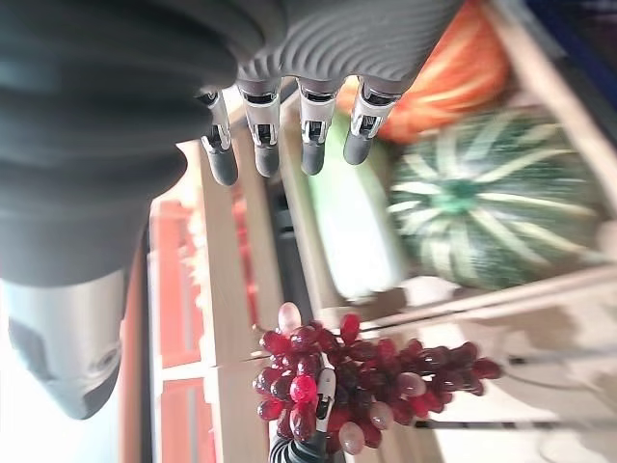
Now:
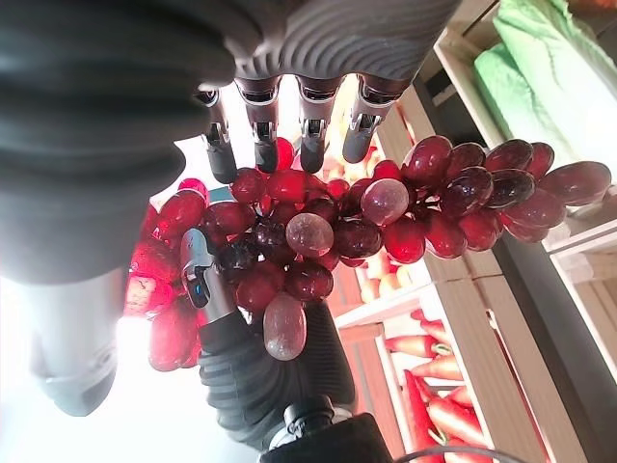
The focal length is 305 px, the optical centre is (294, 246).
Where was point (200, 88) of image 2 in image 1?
on the gripper
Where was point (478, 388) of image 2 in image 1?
out of view
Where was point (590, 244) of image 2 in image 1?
hidden
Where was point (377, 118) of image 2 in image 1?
on the gripper
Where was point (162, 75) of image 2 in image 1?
on the gripper
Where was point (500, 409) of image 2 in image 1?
out of view
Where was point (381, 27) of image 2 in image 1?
on the gripper
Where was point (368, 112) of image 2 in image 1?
on the gripper
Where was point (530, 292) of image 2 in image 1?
hidden
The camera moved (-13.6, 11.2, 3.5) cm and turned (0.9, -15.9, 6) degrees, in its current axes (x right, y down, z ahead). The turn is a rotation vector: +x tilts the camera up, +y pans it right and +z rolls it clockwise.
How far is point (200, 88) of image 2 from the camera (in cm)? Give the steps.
Same point in image 1: it moves with the camera, so can't triangulate
Estimated depth ≈ 5.8 cm
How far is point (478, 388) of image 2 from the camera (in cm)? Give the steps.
Same point in image 1: out of view, so can't triangulate
Estimated depth ≈ 32.2 cm
